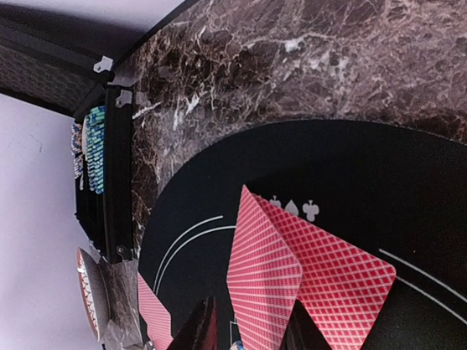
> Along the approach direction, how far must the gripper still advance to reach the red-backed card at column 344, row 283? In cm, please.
0.9
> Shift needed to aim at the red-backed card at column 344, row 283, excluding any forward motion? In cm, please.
3.6 to the right, 0.4 up
